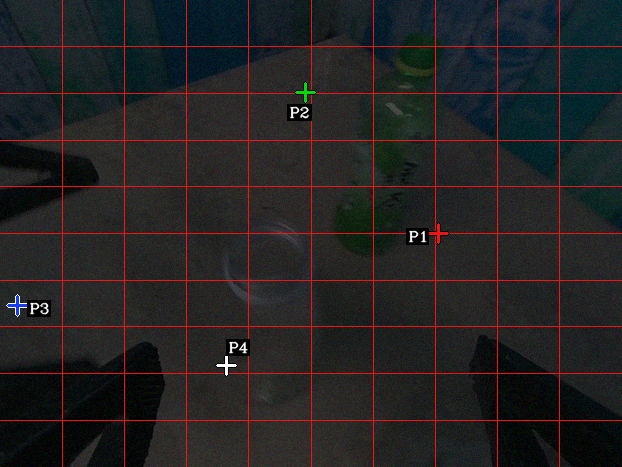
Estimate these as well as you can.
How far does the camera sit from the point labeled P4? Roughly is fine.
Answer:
329 mm
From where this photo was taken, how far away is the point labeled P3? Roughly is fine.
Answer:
342 mm
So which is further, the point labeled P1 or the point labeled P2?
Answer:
the point labeled P2
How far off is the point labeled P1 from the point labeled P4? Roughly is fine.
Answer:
267 mm
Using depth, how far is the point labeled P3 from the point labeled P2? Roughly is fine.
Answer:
438 mm
